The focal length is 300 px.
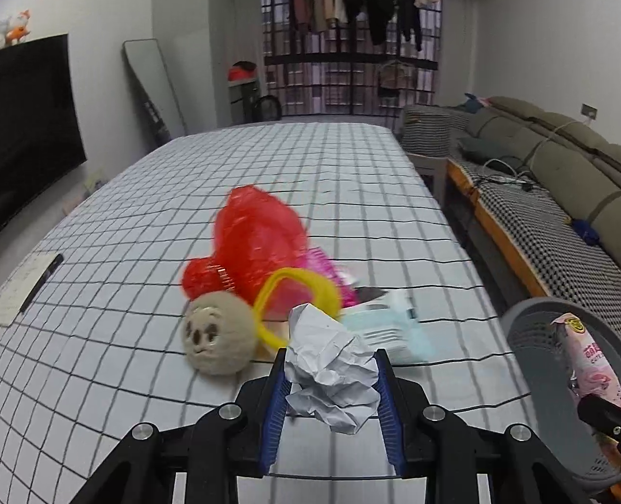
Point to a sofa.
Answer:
(620, 193)

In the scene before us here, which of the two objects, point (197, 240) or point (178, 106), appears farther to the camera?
point (178, 106)

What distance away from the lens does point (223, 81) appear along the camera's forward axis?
222.9 centimetres

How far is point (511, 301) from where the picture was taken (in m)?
1.001

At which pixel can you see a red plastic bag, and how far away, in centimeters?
(255, 240), 24.0 centimeters

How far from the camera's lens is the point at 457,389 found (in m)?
0.193

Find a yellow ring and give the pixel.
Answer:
(298, 288)

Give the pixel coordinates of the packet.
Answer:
[589,360]

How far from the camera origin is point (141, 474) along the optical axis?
4.4 cm

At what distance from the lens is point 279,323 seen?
0.246m

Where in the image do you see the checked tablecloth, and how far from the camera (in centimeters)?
[284, 178], 55.1 centimeters

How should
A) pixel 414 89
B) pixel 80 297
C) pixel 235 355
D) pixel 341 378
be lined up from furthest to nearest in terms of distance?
pixel 414 89
pixel 80 297
pixel 235 355
pixel 341 378

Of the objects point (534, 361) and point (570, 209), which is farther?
point (570, 209)

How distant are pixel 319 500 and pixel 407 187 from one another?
48.8 cm

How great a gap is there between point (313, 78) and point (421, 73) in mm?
1412

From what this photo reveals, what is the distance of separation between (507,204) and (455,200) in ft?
1.597

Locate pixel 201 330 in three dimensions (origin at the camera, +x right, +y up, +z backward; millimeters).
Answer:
(-82, -56, -204)

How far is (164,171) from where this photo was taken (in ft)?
2.259

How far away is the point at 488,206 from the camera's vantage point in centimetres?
115.2

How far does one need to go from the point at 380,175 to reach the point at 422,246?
0.801ft

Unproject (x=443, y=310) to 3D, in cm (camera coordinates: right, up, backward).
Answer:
(12.9, -5.5, -26.3)

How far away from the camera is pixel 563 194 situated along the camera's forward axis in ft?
3.679

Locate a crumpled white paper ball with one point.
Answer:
(332, 375)
